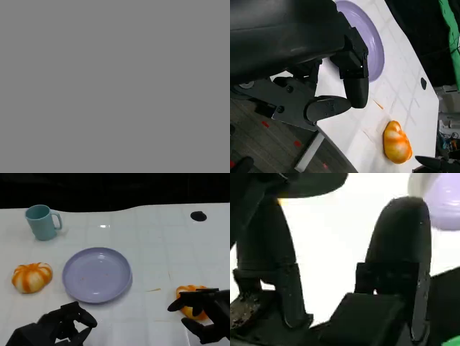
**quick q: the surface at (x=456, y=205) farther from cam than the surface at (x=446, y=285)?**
No

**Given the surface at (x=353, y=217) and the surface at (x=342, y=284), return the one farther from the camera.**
surface at (x=342, y=284)

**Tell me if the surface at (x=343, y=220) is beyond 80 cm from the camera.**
No

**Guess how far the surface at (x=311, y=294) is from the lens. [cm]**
52.1

